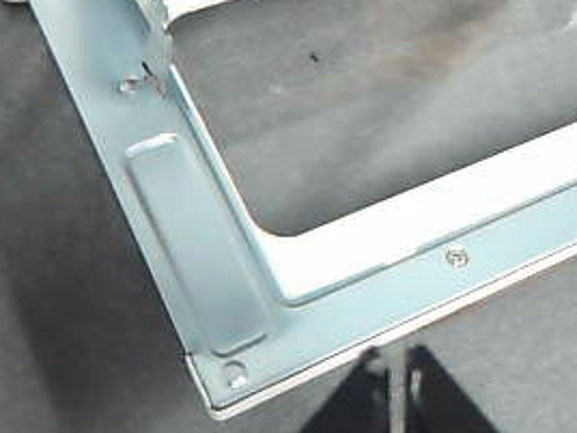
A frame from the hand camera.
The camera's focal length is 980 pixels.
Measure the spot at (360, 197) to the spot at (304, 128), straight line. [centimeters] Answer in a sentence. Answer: Measured in 3D, the distance from the spot at (360, 197) to the spot at (304, 128) is 3.4 cm.
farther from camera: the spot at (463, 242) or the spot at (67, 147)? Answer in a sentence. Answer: Out of the spot at (463, 242) and the spot at (67, 147), the one further from the camera is the spot at (67, 147).
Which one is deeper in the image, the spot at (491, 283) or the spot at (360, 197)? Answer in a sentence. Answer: Between the spot at (360, 197) and the spot at (491, 283), the one lying at greater depth is the spot at (360, 197).
